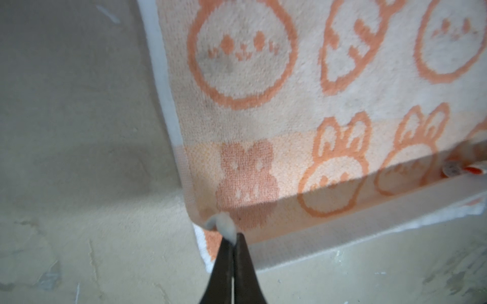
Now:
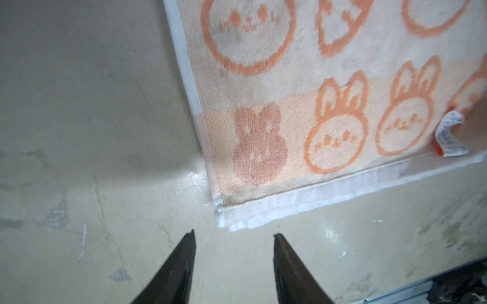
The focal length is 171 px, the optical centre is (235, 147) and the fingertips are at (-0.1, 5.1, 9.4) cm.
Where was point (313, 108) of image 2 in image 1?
[310, 147]
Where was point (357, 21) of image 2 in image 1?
[364, 58]
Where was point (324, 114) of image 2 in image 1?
[322, 154]
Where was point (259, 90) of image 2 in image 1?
[250, 125]
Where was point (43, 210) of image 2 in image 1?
[36, 273]
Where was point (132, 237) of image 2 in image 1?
[127, 295]
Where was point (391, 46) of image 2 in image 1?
[399, 89]
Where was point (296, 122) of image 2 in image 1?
[291, 161]
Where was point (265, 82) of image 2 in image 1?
[257, 117]
